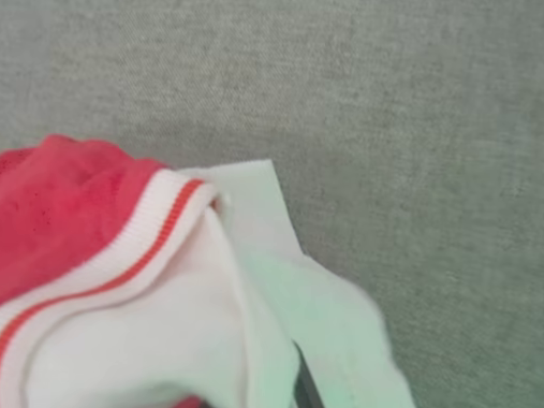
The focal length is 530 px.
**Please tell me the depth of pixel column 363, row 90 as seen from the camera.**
about 0.17 meters

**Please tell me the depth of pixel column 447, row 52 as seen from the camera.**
about 0.17 meters

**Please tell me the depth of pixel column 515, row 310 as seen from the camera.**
about 0.14 meters

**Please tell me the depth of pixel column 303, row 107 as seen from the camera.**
about 0.17 meters

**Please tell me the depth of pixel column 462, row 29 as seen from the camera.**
about 0.17 meters

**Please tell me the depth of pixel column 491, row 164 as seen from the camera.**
about 0.15 meters

